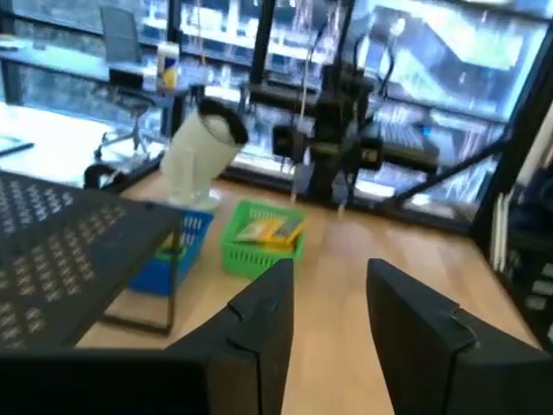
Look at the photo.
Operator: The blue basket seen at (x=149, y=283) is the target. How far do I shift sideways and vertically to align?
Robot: Move the gripper 18.7 cm left and 18.0 cm down.
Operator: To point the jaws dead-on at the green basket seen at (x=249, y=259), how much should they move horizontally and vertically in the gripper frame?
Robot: The alignment correction needed for the green basket seen at (x=249, y=259) in the gripper's own frame is 7.4 cm left and 18.5 cm down.
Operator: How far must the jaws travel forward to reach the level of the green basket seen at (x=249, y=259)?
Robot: Around 36.7 cm to go.
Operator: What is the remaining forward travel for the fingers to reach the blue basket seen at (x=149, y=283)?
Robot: 29.6 cm more.
